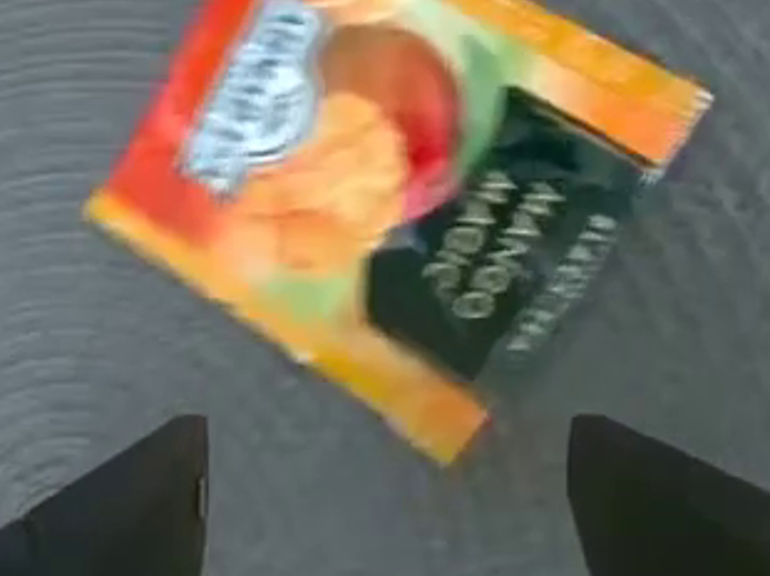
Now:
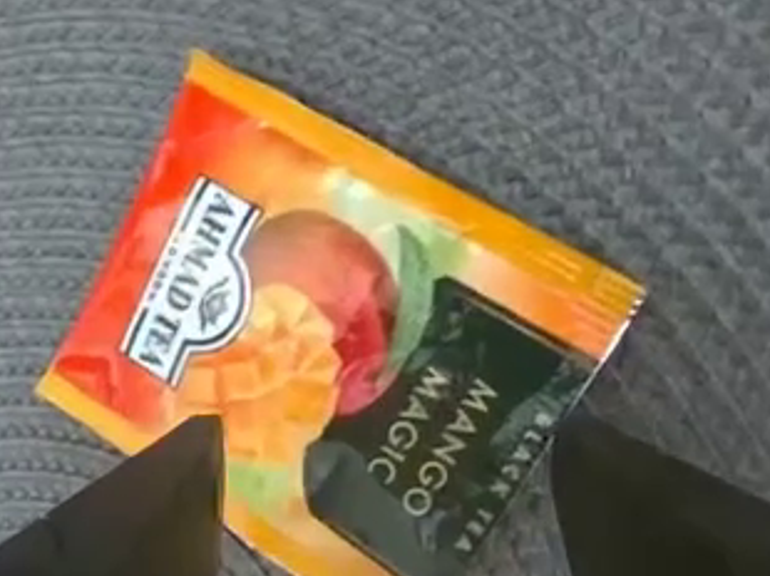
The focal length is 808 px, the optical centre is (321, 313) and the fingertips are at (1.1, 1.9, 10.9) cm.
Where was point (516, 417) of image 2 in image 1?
[577, 220]
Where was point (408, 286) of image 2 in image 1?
[473, 94]
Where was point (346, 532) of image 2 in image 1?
[403, 338]
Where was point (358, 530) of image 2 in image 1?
[415, 336]
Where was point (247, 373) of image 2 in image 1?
[309, 183]
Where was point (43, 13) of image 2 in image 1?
out of view
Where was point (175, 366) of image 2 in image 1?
[236, 179]
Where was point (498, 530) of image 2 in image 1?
[552, 334]
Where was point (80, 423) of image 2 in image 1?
[131, 247]
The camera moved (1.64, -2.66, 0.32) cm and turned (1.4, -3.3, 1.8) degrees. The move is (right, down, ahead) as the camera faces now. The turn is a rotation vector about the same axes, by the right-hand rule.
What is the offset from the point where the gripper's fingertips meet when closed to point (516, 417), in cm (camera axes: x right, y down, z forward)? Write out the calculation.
In image 1: (577, 220)
Lens distortion: small
Without the rotation = (577, 220) rotated by (-1.4, 3.3, -1.8) degrees = (626, 229)
Disparity in y = 229 - 417 = -188 px
Pixels from centre = 229 - 313 = -84 px
Depth = (focal length * move down - pixels from centre * move ahead) / disparity = (808 * (-2.66) - (-84) * 0.32) / (-188) = (-2149.28 - (-26.88)) / (-188) = -2122.4 / (-188) = 11.3 cm
Right of the camera = (x - centre x) * depth / focal length = (516 - 321) * 11.3 / 808 = 2.7 cm
Down from the camera = (y - centre y) * depth / focal length = (417 - 313) * 11.3 / 808 = 1.5 cm
Offset = (right, down, depth) - fingertips = (2.7, 1.5, 11.3) - (1.1, 1.9, 10.9) = (1.6, -0.4, 0.4) cm
Between the fingers? yes
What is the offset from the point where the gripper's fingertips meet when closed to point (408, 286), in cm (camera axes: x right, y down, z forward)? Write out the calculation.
In image 1: (473, 94)
Lens distortion: small
Without the rotation = (473, 94) rotated by (-1.4, 3.3, -1.8) degrees = (514, 107)
Disparity in y = 107 - 286 = -179 px
Pixels from centre = 107 - 313 = -206 px
Depth = (focal length * move down - pixels from centre * move ahead) / disparity = (808 * (-2.66) - (-206) * 0.32) / (-179) = (-2149.28 - (-65.92)) / (-179) = -2083.36 / (-179) = 11.6 cm
Right of the camera = (x - centre x) * depth / focal length = (408 - 321) * 11.6 / 808 = 1.2 cm
Down from the camera = (y - centre y) * depth / focal length = (286 - 313) * 11.6 / 808 = -0.4 cm
Offset = (right, down, depth) - fingertips = (1.2, -0.4, 11.6) - (1.1, 1.9, 10.9) = (0.1, -2.3, 0.7) cm
Between the fingers? no
